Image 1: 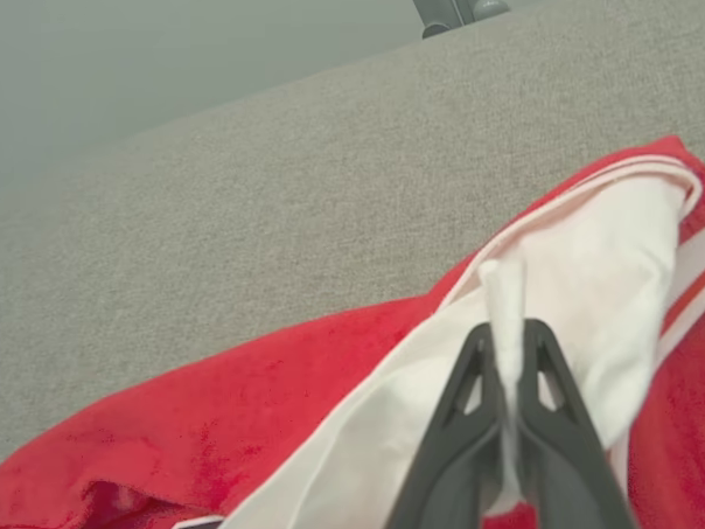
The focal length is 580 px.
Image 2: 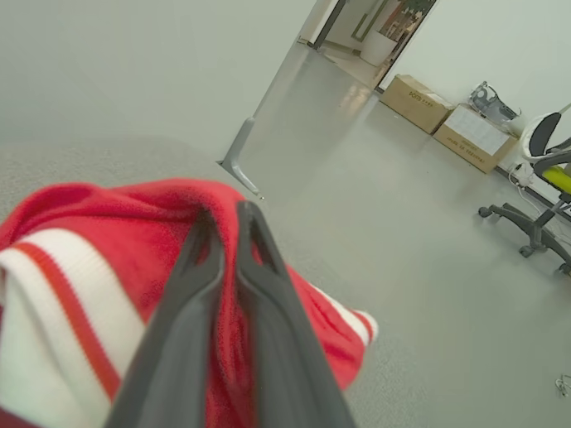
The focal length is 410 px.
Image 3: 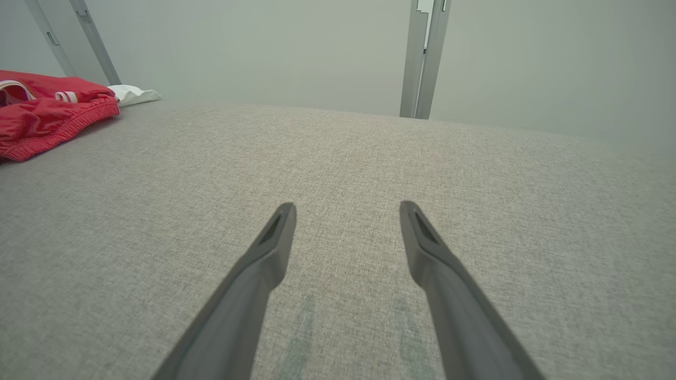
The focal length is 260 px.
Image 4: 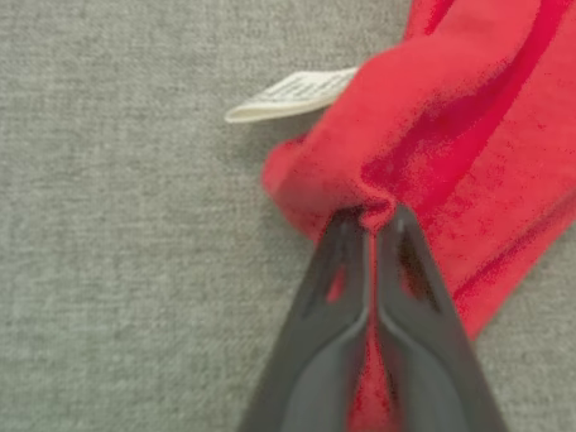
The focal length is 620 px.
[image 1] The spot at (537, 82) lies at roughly 0.25m from the camera.
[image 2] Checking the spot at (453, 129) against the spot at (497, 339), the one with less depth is the spot at (497, 339).
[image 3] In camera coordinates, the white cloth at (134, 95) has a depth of 0.41m.
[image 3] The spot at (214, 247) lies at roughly 0.17m from the camera.
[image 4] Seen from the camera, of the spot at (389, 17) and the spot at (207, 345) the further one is the spot at (389, 17).
